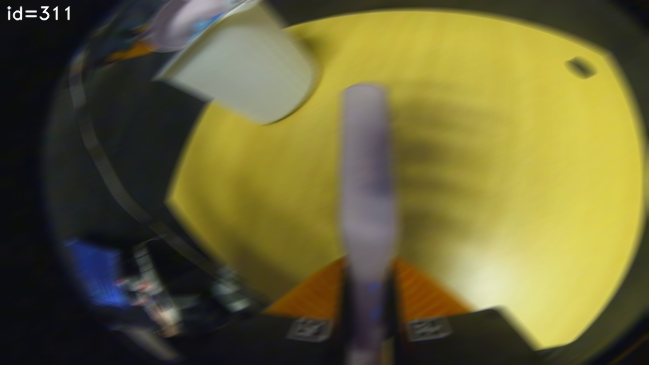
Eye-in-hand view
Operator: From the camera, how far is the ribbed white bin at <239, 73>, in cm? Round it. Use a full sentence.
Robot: The ribbed white bin at <239, 73> sits 23 cm from the camera.
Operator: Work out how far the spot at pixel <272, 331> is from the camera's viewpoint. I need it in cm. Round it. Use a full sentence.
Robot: The camera sees the spot at pixel <272, 331> at a depth of 6 cm.
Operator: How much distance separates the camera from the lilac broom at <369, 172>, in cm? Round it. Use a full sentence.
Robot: From the viewpoint of this photo, the lilac broom at <369, 172> is 11 cm away.
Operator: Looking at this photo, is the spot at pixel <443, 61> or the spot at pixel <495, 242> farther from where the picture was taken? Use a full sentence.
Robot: Out of the spot at pixel <443, 61> and the spot at pixel <495, 242>, the one further from the camera is the spot at pixel <443, 61>.
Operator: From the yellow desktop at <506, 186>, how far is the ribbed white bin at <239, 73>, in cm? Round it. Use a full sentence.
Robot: The Euclidean distance from the yellow desktop at <506, 186> to the ribbed white bin at <239, 73> measures 35 cm.
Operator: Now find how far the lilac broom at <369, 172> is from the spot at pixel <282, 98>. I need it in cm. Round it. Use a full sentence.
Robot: A string stretched from the spot at pixel <282, 98> to the lilac broom at <369, 172> would measure 25 cm.
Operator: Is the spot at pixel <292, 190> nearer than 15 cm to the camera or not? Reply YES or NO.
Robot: NO
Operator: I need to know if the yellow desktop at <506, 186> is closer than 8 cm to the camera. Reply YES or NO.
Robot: NO
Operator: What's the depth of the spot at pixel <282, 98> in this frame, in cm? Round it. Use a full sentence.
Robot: The camera sees the spot at pixel <282, 98> at a depth of 30 cm.
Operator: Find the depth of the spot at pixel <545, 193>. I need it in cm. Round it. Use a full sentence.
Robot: The distance from the camera to the spot at pixel <545, 193> is 14 cm.
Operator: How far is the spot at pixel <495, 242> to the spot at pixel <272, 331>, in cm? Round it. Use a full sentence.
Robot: From the spot at pixel <495, 242> to the spot at pixel <272, 331> it is 22 cm.
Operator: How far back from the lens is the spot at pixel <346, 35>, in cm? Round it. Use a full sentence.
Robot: From the lens, the spot at pixel <346, 35> is about 34 cm away.
